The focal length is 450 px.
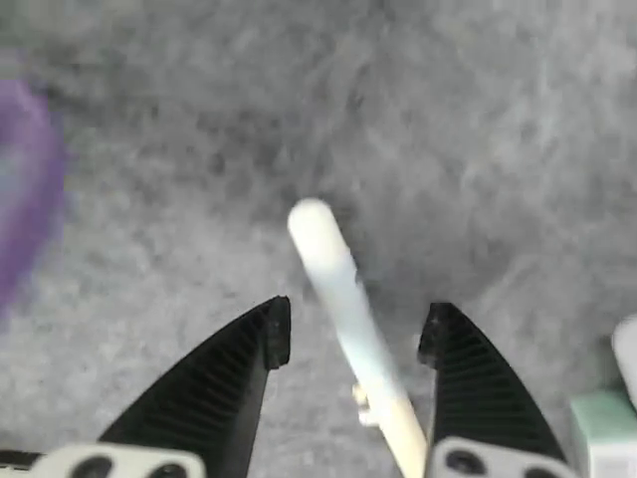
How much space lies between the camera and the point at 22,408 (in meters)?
0.190

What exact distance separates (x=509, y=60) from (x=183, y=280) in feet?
0.345

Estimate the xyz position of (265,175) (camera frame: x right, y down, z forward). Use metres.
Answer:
(-0.016, -0.016, 0.115)

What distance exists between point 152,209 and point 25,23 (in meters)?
0.051

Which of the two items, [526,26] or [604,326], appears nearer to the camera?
[526,26]

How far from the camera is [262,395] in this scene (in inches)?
4.24

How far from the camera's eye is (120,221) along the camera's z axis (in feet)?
0.419

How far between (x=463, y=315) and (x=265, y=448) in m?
0.105

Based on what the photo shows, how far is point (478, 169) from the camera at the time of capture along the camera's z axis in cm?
10.8

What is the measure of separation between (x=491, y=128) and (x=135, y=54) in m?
0.083

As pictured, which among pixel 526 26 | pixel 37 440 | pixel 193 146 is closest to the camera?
pixel 526 26

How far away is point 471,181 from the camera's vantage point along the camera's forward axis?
0.359 ft

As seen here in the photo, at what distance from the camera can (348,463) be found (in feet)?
0.583

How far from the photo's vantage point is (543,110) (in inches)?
3.92

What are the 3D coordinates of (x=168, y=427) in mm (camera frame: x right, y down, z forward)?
(-28, 34, 80)

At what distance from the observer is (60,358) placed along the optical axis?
6.53 inches

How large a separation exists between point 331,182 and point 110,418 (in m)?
0.144

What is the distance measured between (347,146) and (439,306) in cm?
5.3

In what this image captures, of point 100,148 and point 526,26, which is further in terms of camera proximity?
point 100,148

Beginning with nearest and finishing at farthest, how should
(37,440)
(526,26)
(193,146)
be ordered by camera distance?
1. (526,26)
2. (193,146)
3. (37,440)

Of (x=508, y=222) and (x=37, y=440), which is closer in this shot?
(x=508, y=222)

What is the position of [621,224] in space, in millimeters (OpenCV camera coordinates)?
(72, -4, 111)

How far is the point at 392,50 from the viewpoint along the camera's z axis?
0.097 meters
